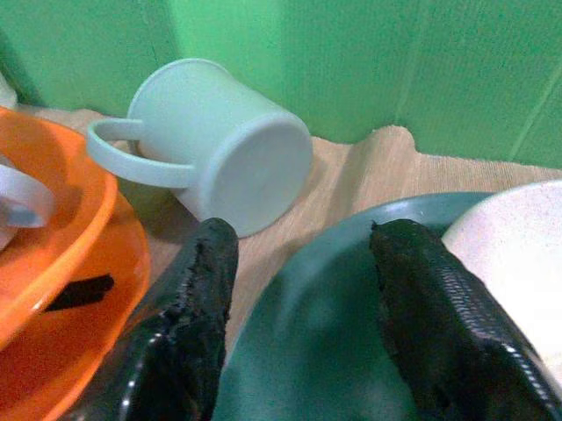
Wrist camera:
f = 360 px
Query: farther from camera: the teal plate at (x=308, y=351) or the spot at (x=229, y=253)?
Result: the teal plate at (x=308, y=351)
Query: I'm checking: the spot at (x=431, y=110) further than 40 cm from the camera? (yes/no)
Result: no
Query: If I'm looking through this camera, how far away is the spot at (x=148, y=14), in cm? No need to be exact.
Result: 23 cm
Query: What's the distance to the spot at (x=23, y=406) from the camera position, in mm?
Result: 120 mm
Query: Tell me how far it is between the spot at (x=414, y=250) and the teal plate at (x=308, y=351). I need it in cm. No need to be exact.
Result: 8 cm
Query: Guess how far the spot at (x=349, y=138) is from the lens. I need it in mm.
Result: 245 mm
